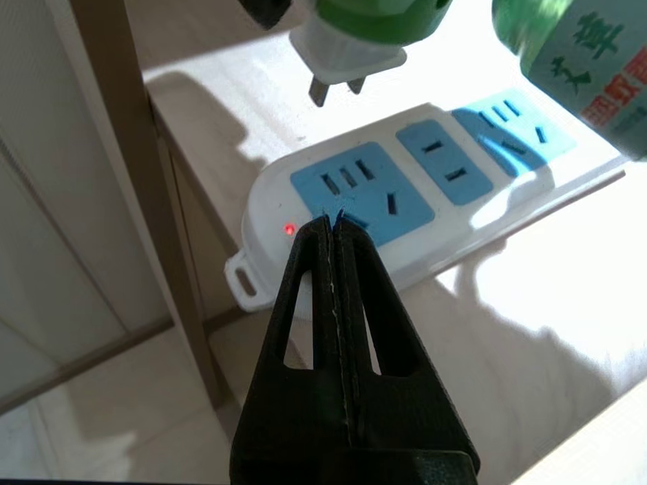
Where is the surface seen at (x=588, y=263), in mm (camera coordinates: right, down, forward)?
(123, 10, 214)

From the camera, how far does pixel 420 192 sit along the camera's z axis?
177 millimetres

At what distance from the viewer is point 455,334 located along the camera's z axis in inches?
7.13

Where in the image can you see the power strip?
[401, 181]

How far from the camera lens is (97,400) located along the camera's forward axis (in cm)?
81.7

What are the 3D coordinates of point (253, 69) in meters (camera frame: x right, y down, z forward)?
(-0.037, -0.089, 0.226)

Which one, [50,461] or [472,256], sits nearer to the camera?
[472,256]

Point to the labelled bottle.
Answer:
(620, 66)

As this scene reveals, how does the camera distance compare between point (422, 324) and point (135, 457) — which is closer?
point (422, 324)

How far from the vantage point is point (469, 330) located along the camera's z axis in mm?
184

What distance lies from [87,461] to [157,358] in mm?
221

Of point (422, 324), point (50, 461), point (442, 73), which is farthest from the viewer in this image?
point (50, 461)

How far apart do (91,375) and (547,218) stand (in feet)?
2.951

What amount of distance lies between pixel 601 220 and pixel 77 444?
911 mm

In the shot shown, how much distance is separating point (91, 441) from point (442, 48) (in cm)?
88.3

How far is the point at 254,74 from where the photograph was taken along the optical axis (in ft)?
0.739

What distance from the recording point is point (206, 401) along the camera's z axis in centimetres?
85.9

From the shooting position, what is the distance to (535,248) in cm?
20.9

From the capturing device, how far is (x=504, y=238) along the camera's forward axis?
8.08 inches
